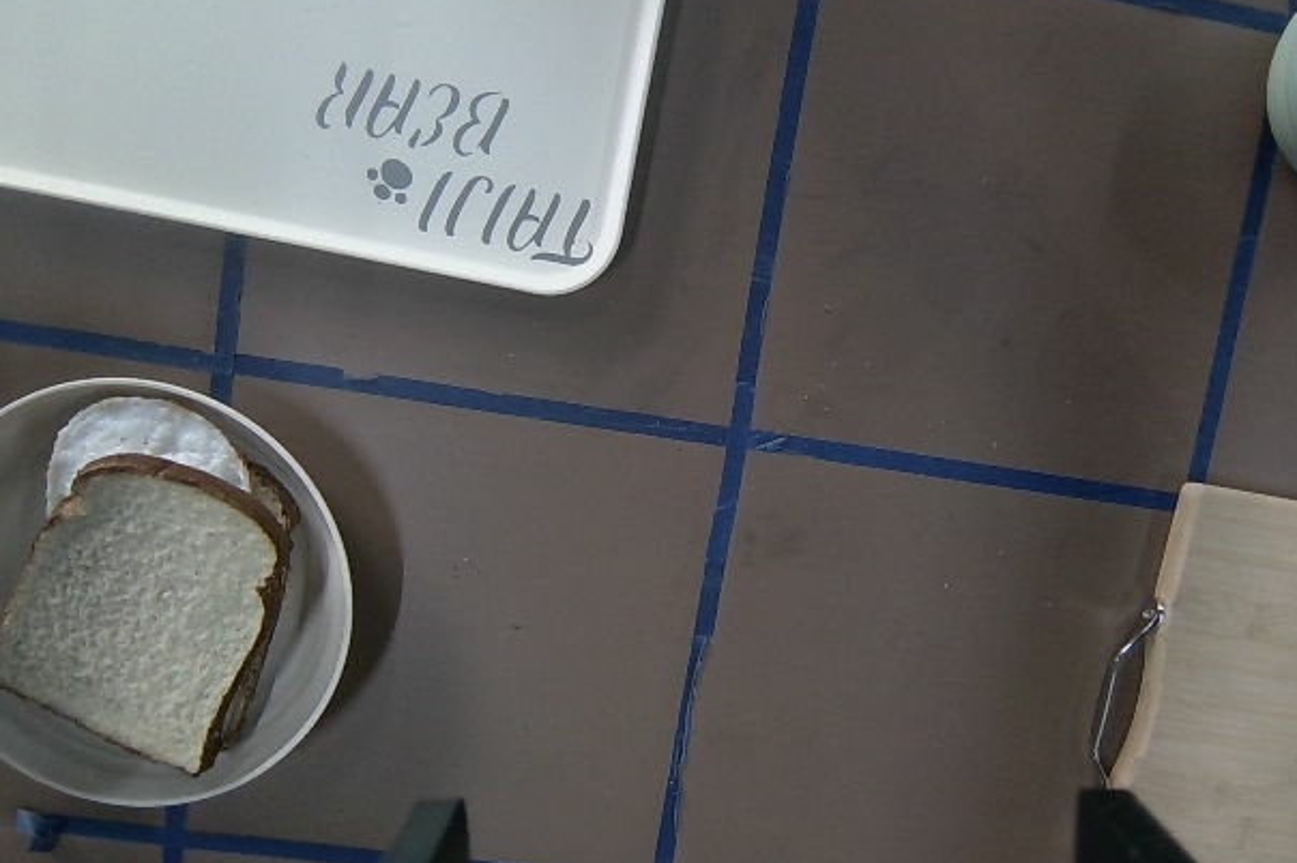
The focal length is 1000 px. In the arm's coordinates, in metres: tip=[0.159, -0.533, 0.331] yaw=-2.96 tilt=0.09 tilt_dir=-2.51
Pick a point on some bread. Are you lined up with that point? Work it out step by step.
Bread: pixel (144, 604)
Spot straight below the gripper: (665, 525)
Gap right in the image ≈ -0.233 m
Gap up in the image ≈ -0.022 m
Image right, in the arm's axes = (cos(yaw), sin(yaw)) = (cos(-2.96), sin(-2.96)) = (-0.984, -0.181)
Image up, in the arm's axes = (-sin(yaw), cos(yaw)) = (0.181, -0.984)
Move = gap right × image right + gap up × image up = -0.233 × (-0.984, -0.181) + (-0.022) × (0.181, -0.984) = (0.225, 0.064) m
Target = tip + move = (0.159, -0.533) + (0.225, 0.064) = (0.384, -0.469) m
Length of the move = √(0.225² + 0.064²) = 0.234 m
Lined up (within 0.02 m)? 0.234 ≥ 0.02, so no
